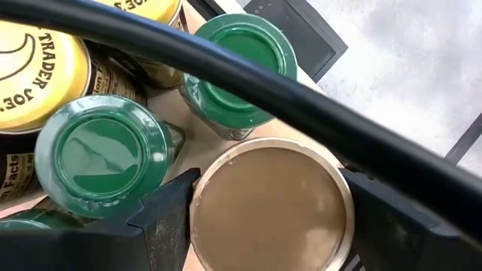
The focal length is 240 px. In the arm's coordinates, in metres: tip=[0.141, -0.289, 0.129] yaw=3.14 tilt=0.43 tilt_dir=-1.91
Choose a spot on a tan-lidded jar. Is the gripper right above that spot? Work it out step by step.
Tan-lidded jar: at (272, 207)
Going straight down, the gripper lands at: (268, 178)
Offset right in the picture ~ -0.004 m
Offset up in the picture ~ -0.007 m
Picture right, in the arm's axes = (cos(yaw), sin(yaw)) = (cos(3.14), sin(3.14)) = (-1.000, 0.002)
Picture up, in the arm's axes = (-sin(yaw), cos(yaw)) = (-0.002, -1.000)
Move = offset right * picture right + offset up * picture up = -0.004 * (-1.000, 0.002) + (-0.007) * (-0.002, -1.000) = (0.004, 0.007) m
New position = tip + move = (0.141, -0.289) + (0.004, 0.007) = (0.145, -0.282) m
Length of the move = sqrt(0.004**2 + 0.007**2) = 0.008 m
Lined up (within 0.02 m)? 0.008 < 0.02, so yes
